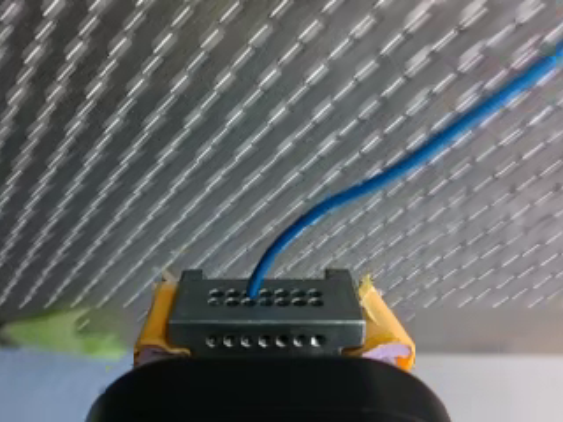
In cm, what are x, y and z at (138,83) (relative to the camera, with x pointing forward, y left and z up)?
(23.4, 6.4, 5.7)

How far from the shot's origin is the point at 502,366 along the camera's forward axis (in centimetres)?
38.4

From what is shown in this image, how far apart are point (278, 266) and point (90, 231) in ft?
0.377

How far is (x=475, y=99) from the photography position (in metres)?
0.228

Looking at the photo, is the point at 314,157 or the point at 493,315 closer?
the point at 314,157

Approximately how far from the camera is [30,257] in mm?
335

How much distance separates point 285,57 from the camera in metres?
0.220

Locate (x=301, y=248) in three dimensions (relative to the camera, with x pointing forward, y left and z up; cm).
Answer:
(30.7, -1.2, -2.2)

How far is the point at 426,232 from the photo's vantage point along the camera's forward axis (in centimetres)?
28.9

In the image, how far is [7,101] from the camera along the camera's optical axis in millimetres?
246

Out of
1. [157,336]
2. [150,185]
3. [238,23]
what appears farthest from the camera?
[150,185]

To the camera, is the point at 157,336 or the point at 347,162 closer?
the point at 157,336

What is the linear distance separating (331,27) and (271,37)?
2.4cm

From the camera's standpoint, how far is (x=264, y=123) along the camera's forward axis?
24.5cm

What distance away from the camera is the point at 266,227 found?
0.296 m

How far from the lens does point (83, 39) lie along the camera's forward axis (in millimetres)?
220

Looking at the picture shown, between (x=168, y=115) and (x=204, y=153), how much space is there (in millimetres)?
27

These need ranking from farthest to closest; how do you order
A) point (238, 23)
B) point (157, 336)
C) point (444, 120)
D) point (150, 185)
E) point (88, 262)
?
point (88, 262) → point (150, 185) → point (444, 120) → point (238, 23) → point (157, 336)

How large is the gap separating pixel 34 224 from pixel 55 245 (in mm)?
20

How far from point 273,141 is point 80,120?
3.68 inches

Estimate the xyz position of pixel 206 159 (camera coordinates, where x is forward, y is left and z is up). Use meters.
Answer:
(0.263, 0.037, 0.026)

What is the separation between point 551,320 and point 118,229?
10.67 inches

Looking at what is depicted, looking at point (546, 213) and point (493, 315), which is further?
point (493, 315)
